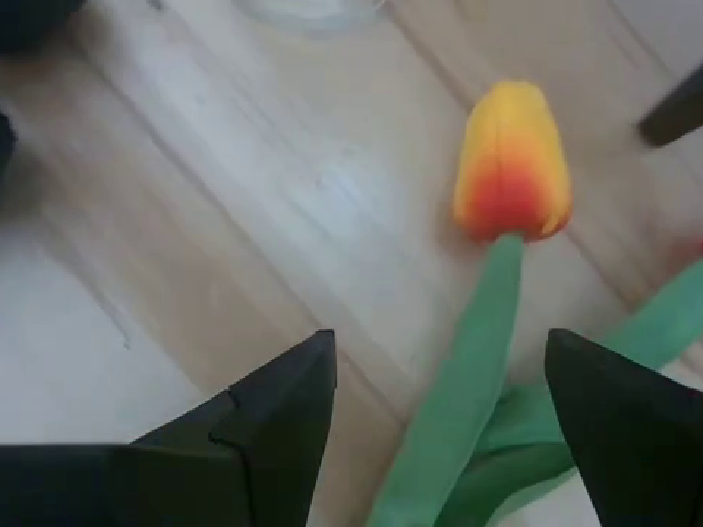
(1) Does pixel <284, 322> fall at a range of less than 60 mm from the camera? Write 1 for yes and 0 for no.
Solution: 0
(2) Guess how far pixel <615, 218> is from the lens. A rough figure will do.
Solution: approximately 146 mm
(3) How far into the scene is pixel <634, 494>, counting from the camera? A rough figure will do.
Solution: approximately 69 mm
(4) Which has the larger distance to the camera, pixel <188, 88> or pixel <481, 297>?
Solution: pixel <188, 88>
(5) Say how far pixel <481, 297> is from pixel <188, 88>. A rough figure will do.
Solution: approximately 101 mm
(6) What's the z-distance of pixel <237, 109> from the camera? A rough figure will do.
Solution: approximately 140 mm
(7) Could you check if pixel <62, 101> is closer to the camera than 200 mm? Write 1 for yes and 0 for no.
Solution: 1
